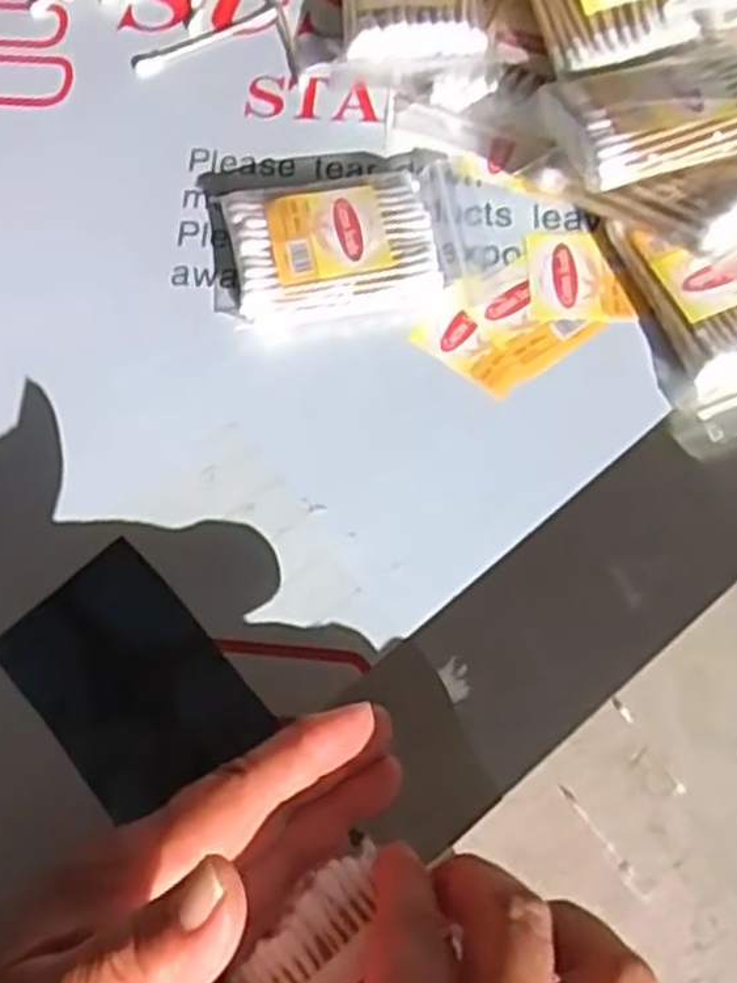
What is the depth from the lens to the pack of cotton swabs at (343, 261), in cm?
36.2
